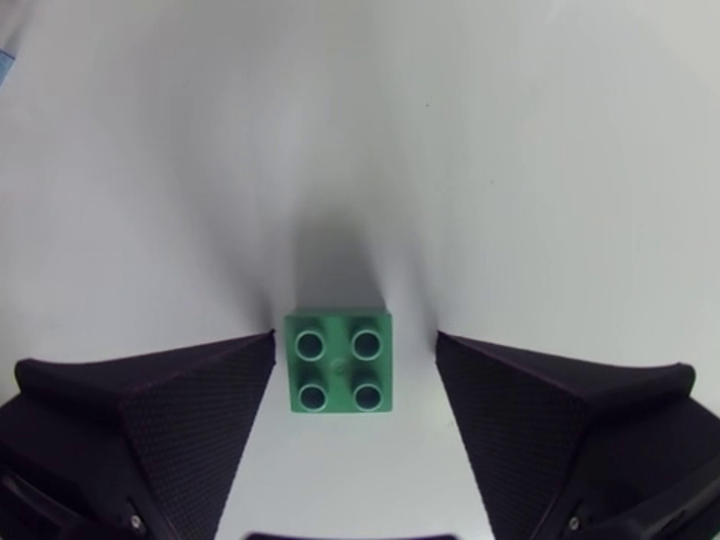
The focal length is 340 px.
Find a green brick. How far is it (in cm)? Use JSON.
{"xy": [339, 362], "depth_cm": 9.9}
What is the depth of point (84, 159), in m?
0.118
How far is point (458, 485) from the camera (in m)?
0.115
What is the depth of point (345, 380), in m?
0.098
